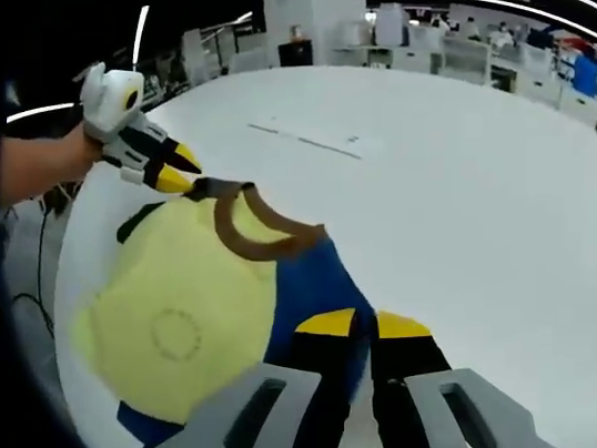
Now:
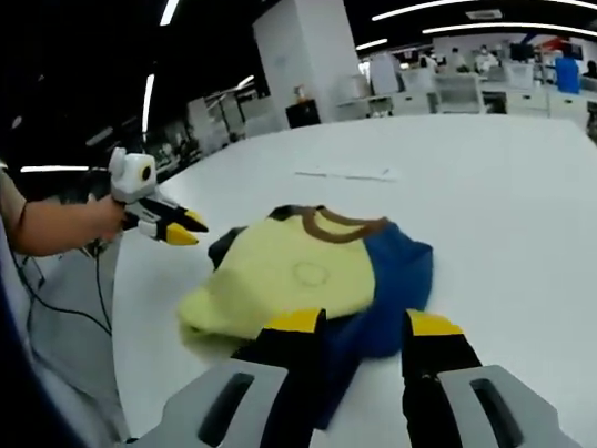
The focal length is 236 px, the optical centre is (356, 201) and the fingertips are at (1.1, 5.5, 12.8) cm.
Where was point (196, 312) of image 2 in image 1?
[81, 323]
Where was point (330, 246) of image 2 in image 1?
[236, 261]
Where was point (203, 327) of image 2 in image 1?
[87, 344]
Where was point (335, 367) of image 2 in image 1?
out of view
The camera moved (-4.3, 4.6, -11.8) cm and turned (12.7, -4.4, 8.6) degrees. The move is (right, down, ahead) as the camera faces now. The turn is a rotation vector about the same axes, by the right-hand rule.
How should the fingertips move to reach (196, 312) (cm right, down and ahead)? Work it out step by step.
Match in image 1: (81, 323)
Lens distortion: too large to triangulate
Depth: about 16.5 cm
Right of the camera: about -14.8 cm
Down from the camera: about 10.3 cm
Offset = (right, down, depth) - fingertips = (-14.8, 10.3, 16.5) - (1.1, 5.5, 12.8) = (-15.9, 4.8, 3.7) cm
Would the fingertips close on that exact spot? no
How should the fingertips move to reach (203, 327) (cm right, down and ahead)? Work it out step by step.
Match in image 1: (87, 344)
Lens distortion: too large to triangulate
Depth: about 15.1 cm
Right of the camera: about -13.2 cm
Down from the camera: about 11.0 cm
Offset = (right, down, depth) - fingertips = (-13.2, 11.0, 15.1) - (1.1, 5.5, 12.8) = (-14.3, 5.5, 2.3) cm
Would the fingertips close on that exact spot? no
